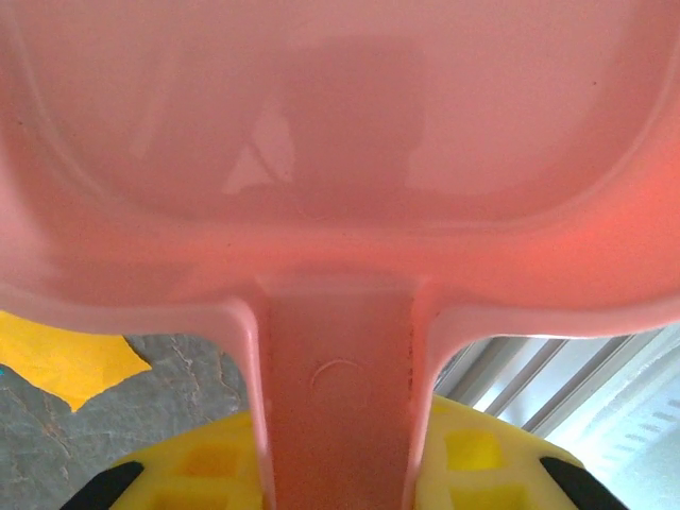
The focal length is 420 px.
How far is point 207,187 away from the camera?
0.080 meters

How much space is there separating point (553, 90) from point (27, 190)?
95mm

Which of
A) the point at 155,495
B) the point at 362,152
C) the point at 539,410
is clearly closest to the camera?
the point at 155,495

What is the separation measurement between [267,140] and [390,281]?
3.7 centimetres

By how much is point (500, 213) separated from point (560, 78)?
0.026 meters

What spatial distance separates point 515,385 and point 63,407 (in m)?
0.237

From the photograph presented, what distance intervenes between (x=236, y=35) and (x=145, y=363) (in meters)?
0.172

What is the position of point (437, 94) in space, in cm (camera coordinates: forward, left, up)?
(7.6, -1.9, 3.0)

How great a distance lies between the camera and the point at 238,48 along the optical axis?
0.074 m

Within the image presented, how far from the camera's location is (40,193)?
2.83 inches

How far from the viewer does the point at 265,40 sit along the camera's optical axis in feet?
0.241

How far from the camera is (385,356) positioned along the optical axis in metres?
0.060

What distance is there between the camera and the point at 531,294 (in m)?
0.062

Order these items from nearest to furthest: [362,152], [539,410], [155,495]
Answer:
1. [155,495]
2. [362,152]
3. [539,410]

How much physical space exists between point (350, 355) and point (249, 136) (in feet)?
0.146

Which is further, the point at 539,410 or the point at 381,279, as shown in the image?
the point at 539,410

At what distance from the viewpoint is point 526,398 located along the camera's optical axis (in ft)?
0.739

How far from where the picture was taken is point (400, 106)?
0.077 m

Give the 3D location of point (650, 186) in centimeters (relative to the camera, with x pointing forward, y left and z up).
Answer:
(7.3, -5.6, 1.2)

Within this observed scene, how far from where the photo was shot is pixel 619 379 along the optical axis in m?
0.221

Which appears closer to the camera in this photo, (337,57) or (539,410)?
(337,57)

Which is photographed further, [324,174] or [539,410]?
[539,410]

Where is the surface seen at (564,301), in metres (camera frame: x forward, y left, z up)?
(0.061, -0.034, -0.007)
